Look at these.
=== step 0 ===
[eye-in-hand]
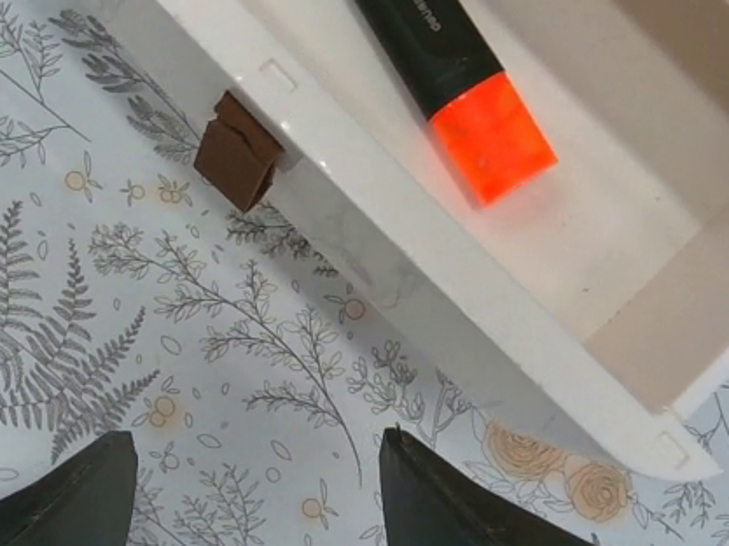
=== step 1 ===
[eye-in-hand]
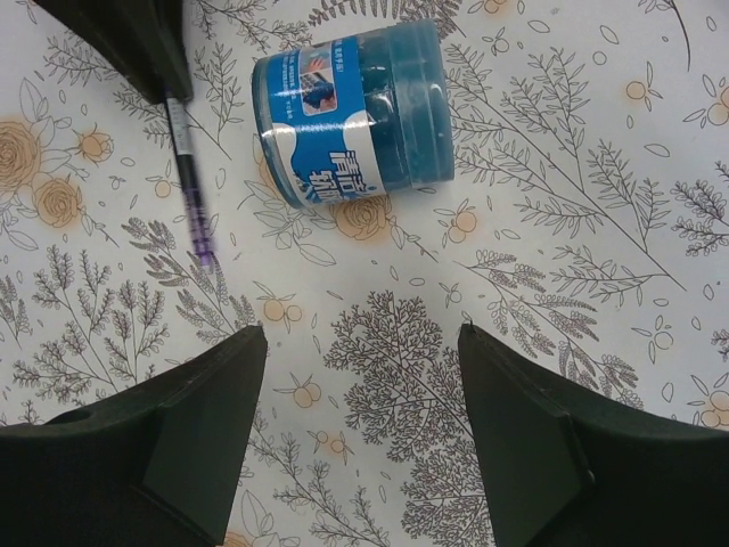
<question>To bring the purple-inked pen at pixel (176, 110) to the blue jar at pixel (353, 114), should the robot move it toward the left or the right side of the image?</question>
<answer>right</answer>
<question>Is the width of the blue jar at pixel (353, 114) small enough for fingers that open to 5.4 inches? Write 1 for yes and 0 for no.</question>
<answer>1</answer>
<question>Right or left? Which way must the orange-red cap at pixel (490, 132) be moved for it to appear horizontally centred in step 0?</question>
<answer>left</answer>
